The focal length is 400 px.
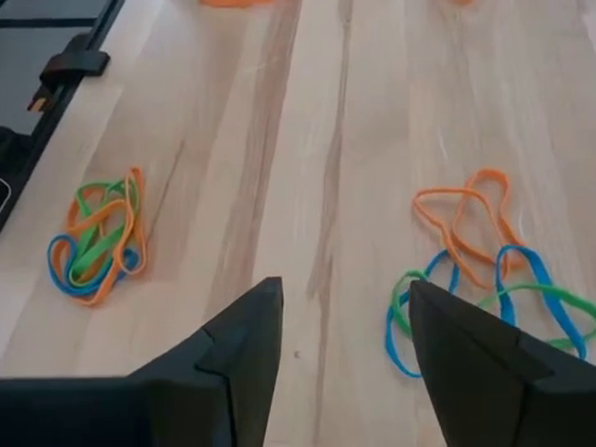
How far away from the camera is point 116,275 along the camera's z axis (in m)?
0.246

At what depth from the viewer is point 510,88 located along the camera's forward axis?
0.940 feet

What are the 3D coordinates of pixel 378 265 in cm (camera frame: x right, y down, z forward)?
(4.7, 2.4, 23.2)

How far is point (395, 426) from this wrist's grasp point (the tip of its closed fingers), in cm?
11.8

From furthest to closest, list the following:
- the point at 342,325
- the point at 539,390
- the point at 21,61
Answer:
the point at 21,61 > the point at 342,325 > the point at 539,390

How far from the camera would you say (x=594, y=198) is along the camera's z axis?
235 mm

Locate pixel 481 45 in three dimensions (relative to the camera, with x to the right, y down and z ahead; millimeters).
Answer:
(146, -142, 313)

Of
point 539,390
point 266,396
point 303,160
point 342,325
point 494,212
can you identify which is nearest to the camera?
point 539,390

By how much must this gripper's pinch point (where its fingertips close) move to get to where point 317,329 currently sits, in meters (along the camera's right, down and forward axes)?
(-0.004, 0.039, 0.110)

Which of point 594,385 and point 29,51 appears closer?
point 594,385

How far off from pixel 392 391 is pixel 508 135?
185 millimetres

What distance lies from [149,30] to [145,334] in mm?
290

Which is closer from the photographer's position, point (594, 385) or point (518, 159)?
point (594, 385)

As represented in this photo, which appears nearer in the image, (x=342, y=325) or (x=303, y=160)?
(x=342, y=325)

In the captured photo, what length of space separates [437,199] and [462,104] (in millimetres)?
85

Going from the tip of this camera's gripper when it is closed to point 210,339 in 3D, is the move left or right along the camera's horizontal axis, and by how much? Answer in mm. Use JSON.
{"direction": "left", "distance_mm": 30}

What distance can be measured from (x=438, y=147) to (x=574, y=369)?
0.748 ft

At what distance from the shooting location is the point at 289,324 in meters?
0.222

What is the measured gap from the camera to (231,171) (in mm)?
282

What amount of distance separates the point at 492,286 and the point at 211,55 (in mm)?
288

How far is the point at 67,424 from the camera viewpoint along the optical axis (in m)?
0.036

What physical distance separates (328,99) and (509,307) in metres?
0.191

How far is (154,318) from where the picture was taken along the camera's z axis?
0.235 metres

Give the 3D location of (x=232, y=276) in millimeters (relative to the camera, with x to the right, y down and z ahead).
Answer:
(-39, 32, 242)

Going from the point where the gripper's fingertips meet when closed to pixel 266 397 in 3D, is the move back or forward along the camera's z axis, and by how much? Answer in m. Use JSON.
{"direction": "back", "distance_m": 0.023}

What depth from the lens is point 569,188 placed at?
0.788ft

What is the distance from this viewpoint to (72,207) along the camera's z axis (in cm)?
27.8
